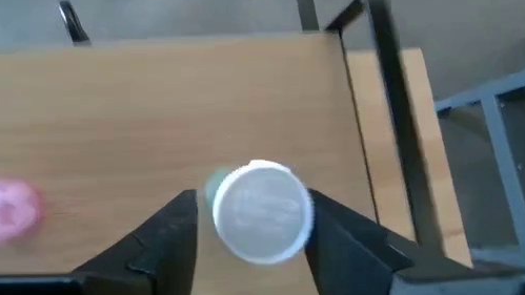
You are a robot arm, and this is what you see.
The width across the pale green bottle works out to 2.6 cm.
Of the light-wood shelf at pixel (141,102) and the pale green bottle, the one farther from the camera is the light-wood shelf.
